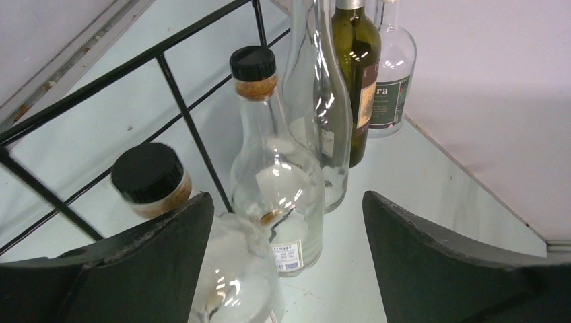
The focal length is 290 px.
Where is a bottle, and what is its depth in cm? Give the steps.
Position in the image: (276, 176)
Edges: (233, 162), (316, 159)
Span in pixels = √((316 - 233)² + (162 - 159)²) = 83 px
Actual span ≈ 7.3 cm
Distance = focal length × actual span / span in pixels = 290 × 7.3 / 83 = 25.5 cm
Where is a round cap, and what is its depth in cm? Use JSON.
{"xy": [147, 171], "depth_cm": 12.0}
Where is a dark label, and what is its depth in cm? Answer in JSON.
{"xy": [389, 90], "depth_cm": 39.0}
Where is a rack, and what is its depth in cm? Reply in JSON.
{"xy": [17, 132], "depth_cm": 11.6}
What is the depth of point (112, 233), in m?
0.296
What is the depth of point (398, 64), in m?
0.375
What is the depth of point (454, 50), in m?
0.475
